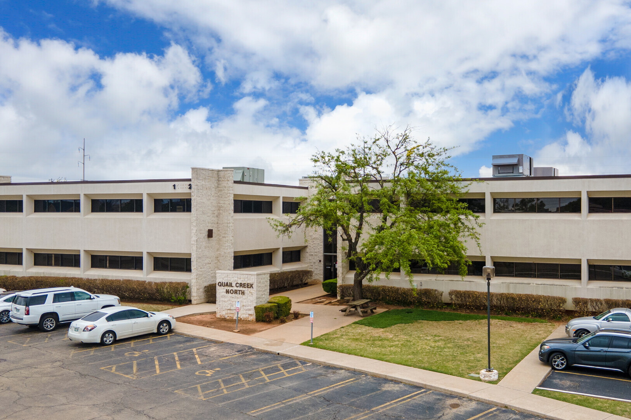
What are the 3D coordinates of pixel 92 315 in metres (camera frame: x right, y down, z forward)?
(-9.55, 4.53, 20.69)

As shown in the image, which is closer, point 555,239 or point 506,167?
point 555,239

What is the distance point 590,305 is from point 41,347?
26.4 m

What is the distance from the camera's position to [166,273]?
31208 millimetres

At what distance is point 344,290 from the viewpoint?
30.6m

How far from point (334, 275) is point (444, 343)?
19.5 meters

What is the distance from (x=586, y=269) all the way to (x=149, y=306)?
2516 centimetres

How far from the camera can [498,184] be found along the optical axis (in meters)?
27.0

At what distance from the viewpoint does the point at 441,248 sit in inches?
912

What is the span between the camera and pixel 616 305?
2395 centimetres

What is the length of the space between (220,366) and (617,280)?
2147cm

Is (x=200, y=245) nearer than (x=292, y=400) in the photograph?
No

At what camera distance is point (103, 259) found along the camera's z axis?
33.3 m

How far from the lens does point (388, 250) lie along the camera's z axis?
75.9 ft

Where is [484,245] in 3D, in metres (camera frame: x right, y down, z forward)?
(10.11, 2.12, 27.59)

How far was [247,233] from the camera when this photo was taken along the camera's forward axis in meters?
33.0

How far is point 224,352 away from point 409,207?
12.3m

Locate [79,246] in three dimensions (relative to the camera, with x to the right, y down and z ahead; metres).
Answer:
(-16.19, 2.54, 33.27)

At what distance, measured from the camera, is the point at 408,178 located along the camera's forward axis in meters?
25.4

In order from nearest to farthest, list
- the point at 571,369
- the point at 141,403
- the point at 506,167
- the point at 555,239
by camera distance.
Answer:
the point at 141,403 < the point at 571,369 < the point at 555,239 < the point at 506,167

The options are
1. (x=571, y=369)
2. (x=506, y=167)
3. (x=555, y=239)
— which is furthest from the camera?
(x=506, y=167)

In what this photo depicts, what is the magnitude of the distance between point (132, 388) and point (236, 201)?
61.9 feet
